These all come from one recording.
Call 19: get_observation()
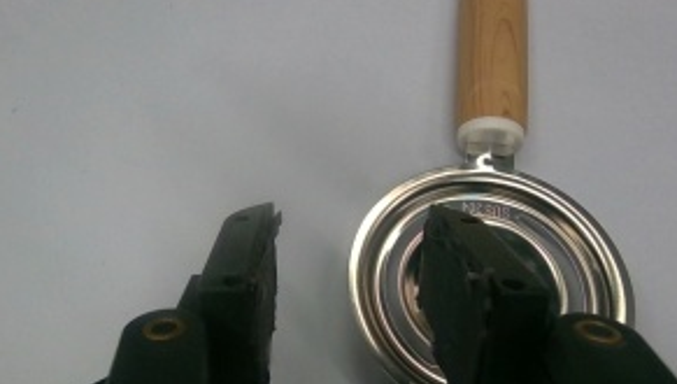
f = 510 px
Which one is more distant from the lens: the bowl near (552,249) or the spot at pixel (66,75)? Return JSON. {"value": "spot at pixel (66,75)"}
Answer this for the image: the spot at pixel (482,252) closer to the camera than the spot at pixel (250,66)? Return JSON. {"value": true}
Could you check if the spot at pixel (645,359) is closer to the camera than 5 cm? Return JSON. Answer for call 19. {"value": false}
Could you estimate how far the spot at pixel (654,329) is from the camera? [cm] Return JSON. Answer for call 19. {"value_cm": 14.7}
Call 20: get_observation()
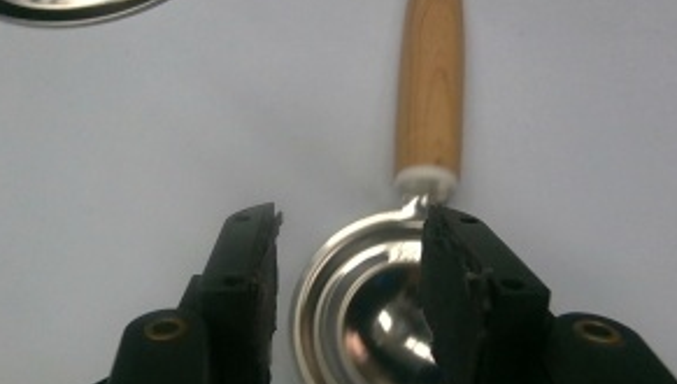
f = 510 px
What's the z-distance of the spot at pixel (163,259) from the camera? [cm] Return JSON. {"value_cm": 16.6}
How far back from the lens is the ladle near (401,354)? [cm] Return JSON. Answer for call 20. {"value_cm": 14.2}
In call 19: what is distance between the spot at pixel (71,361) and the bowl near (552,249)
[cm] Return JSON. {"value_cm": 14.2}
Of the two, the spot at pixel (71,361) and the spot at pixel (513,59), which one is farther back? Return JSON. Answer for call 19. {"value": "spot at pixel (513,59)"}
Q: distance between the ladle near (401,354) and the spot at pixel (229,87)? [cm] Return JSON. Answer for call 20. {"value_cm": 12.2}
